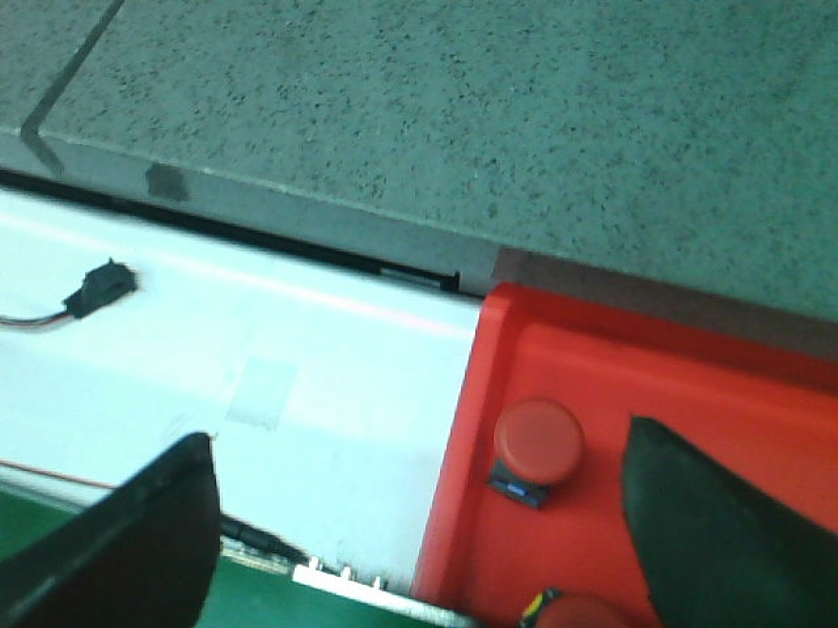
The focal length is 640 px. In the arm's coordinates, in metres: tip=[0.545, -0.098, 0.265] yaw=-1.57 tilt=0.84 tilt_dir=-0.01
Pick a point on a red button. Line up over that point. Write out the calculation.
Red button: at (540, 438)
Spot straight below the gripper: (430, 574)
Error right in the picture ≈ 0.049 m
Error up in the picture ≈ 0.049 m
Picture right, in the arm's axes = (cos(yaw), sin(yaw)) = (cos(-1.57), sin(-1.57)) = (0.001, -1.000)
Picture up, in the arm's axes = (-sin(yaw), cos(yaw)) = (1.000, 0.001)
Move = error right × picture right + error up × picture up = 0.049 × (0.001, -1.000) + 0.049 × (1.000, 0.001) = (0.049, -0.049) m
New position = tip + move = (0.545, -0.098) + (0.049, -0.049) = (0.594, -0.147) m
Length of the move = √(0.049² + (-0.049)²) = 0.069 m
Lined up before moving (within 0.02 m)? 0.069 ≥ 0.02, so no
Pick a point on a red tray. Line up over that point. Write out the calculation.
Red tray: at (754, 404)
Spot straight below the gripper: (430, 574)
Error right in the picture ≈ 0.181 m
Error up in the picture ≈ 0.085 m
Picture right, in the arm's axes = (cos(yaw), sin(yaw)) = (cos(-1.57), sin(-1.57)) = (0.001, -1.000)
Picture up, in the arm's axes = (-sin(yaw), cos(yaw)) = (1.000, 0.001)
Move = error right × picture right + error up × picture up = 0.181 × (0.001, -1.000) + 0.085 × (1.000, 0.001) = (0.085, -0.181) m
New position = tip + move = (0.545, -0.098) + (0.085, -0.181) = (0.630, -0.279) m
Length of the move = √(0.085² + (-0.181)²) = 0.200 m
Lined up before moving (within 0.02 m)? 0.200 ≥ 0.02, so no
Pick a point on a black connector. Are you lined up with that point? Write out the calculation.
Black connector: at (109, 281)
Spot straight below the gripper: (430, 574)
Error right in the picture ≈ -0.189 m
Error up in the picture ≈ 0.168 m
Picture right, in the arm's axes = (cos(yaw), sin(yaw)) = (cos(-1.57), sin(-1.57)) = (0.001, -1.000)
Picture up, in the arm's axes = (-sin(yaw), cos(yaw)) = (1.000, 0.001)
Move = error right × picture right + error up × picture up = -0.189 × (0.001, -1.000) + 0.168 × (1.000, 0.001) = (0.168, 0.189) m
New position = tip + move = (0.545, -0.098) + (0.168, 0.189) = (0.713, 0.091) m
Length of the move = √(0.168² + 0.189²) = 0.253 m
Lined up (within 0.02 m)? 0.253 ≥ 0.02, so no
